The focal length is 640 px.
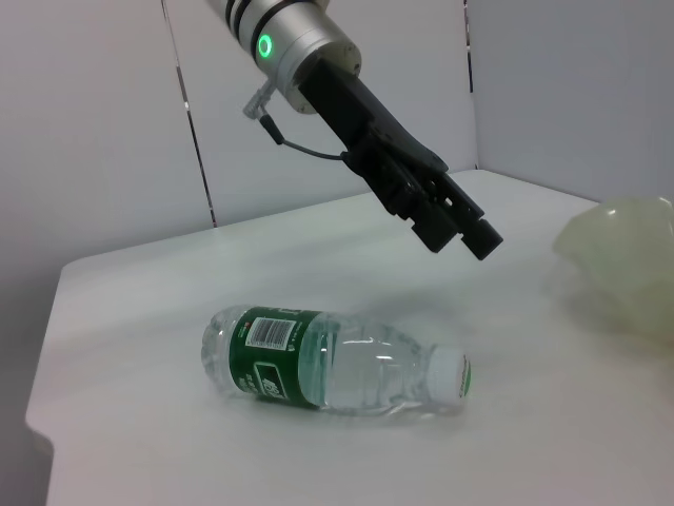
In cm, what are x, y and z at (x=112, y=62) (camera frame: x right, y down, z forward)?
(-28.4, -23.5, 78.9)

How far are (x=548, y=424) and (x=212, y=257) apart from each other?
0.477 m

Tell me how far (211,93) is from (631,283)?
0.564 metres

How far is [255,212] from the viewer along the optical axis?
900 mm

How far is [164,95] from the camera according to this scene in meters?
0.818

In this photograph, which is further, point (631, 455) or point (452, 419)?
point (452, 419)

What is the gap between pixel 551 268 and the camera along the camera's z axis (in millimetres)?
581

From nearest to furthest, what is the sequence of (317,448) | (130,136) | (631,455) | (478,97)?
(631,455), (317,448), (130,136), (478,97)

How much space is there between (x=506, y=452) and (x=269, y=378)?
0.493ft

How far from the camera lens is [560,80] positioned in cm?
74.1

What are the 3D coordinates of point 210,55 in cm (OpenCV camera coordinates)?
(-17.1, -25.4, 81.8)

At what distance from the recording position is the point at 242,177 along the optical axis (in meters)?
0.879

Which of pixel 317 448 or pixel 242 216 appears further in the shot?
pixel 242 216

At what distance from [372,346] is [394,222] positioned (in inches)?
15.74

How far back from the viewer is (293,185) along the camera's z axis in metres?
0.903

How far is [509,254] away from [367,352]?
0.286m

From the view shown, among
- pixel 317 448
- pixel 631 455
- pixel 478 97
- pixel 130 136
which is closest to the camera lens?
pixel 631 455

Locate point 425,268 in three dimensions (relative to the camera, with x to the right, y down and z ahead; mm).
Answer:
(80, 13, 624)

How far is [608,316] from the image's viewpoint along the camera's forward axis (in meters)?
0.482

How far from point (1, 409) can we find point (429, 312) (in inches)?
26.16

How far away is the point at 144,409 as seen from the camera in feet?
1.481

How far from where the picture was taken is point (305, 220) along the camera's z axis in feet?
2.765

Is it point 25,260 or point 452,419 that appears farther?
point 25,260
